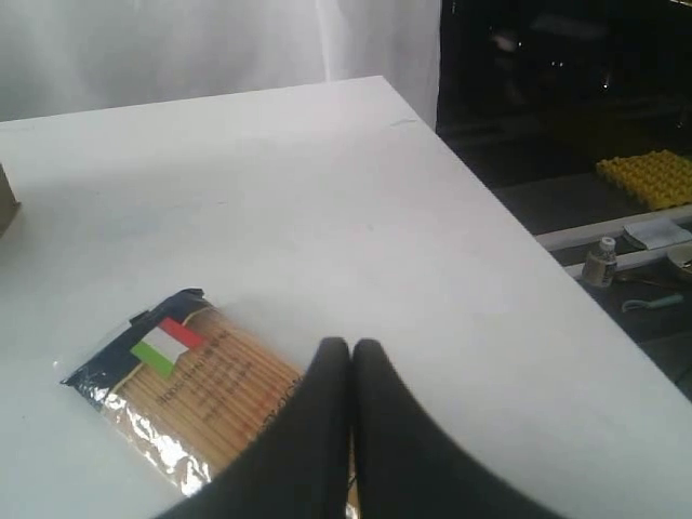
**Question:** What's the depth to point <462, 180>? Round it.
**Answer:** 51 cm.

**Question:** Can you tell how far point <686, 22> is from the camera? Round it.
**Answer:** 175 cm.

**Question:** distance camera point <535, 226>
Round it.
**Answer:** 130 cm.

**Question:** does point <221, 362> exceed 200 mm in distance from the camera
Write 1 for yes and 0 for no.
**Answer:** 1

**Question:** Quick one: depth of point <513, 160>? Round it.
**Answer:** 155 cm.

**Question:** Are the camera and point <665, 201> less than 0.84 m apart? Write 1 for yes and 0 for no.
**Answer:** 0

